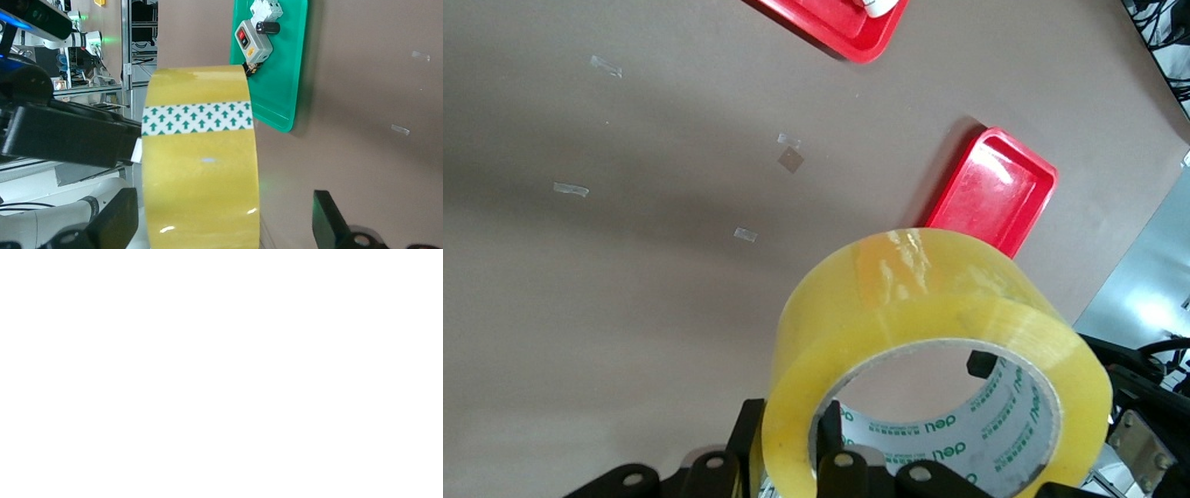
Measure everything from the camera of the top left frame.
(1) In order to align with the tape at pixel (x=201, y=171), should the arm translate left or right?
[1] right
[2] left
Solution: [2] left
(2) Quick one: in the hand's frame, is the tape at pixel (x=201, y=171) up or down from the tool line, and how far?
[1] 26 mm up
[2] 26 mm down
Solution: [1] 26 mm up
(3) What's the distance to the tape at pixel (x=201, y=171) from the camera position?
[1] 133 mm
[2] 68 mm
[3] 260 mm
Solution: [1] 133 mm
